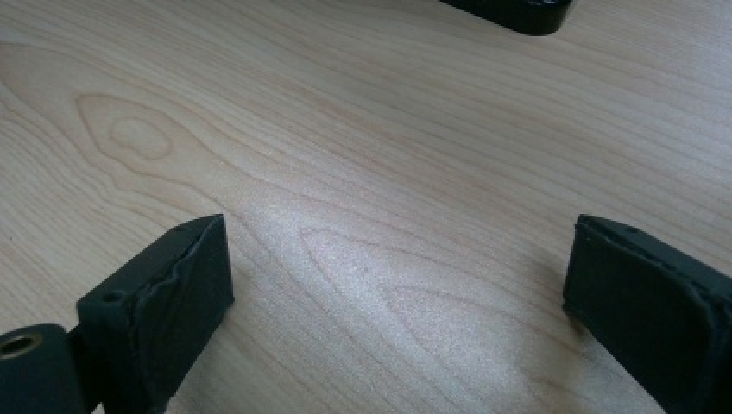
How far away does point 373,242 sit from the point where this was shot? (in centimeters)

About 10.4 centimeters

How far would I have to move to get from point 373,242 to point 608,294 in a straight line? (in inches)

About 2.2 inches

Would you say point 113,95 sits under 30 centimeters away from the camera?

Yep

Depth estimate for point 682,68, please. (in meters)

About 0.136 meters

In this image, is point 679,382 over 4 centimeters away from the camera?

Yep

